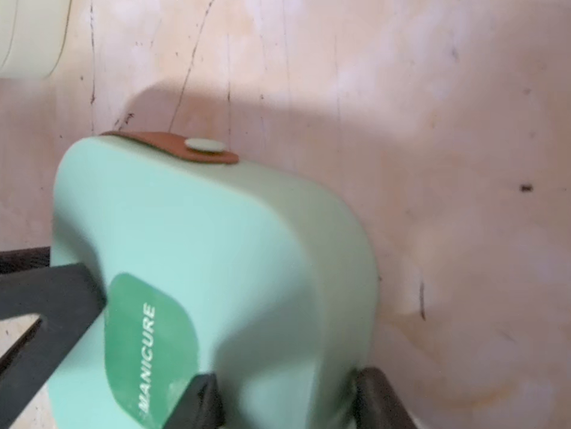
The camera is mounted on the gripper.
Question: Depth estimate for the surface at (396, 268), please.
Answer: Approx. 0.102 m.

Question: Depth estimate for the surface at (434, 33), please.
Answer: Approx. 0.088 m.

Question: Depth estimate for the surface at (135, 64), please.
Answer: Approx. 0.147 m.

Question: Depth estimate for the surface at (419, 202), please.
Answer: Approx. 0.096 m.

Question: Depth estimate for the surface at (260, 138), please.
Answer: Approx. 0.119 m.

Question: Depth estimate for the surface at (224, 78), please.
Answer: Approx. 0.123 m.

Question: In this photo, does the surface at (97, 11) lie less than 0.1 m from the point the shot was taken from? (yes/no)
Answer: No.

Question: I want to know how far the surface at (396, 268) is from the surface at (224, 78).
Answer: Approx. 0.073 m.

